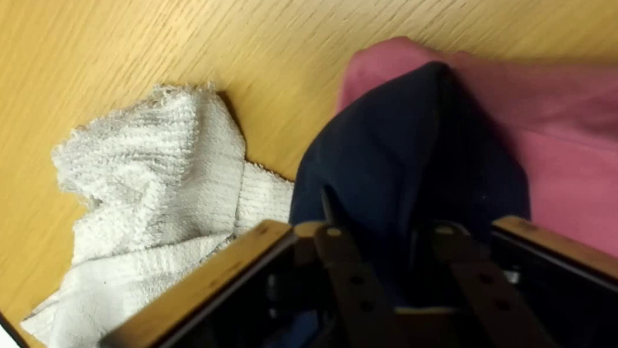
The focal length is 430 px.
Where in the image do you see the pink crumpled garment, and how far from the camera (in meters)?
(592, 204), 0.185 meters

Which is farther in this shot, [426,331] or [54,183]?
[54,183]

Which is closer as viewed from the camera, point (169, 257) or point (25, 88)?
point (169, 257)

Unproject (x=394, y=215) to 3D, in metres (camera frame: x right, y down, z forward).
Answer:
(0.026, 0.013, 0.133)

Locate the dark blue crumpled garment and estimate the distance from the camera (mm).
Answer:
[368, 147], 144 mm

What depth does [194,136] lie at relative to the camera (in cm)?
21.1

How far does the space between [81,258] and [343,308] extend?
0.22 metres

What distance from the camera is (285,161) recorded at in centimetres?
24.0

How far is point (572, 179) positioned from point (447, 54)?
7.4 cm

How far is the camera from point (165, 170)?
20.4cm

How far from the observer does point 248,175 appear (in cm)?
24.4

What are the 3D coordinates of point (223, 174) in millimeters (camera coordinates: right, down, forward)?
(-48, 0, 239)

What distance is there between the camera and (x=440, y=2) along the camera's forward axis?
195mm

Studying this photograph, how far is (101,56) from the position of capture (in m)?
0.26

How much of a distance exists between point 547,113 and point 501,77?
0.075ft

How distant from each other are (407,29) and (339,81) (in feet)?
0.13

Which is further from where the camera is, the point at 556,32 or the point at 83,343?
the point at 83,343

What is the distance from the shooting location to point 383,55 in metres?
0.19

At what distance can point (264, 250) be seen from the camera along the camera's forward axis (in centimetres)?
11.5
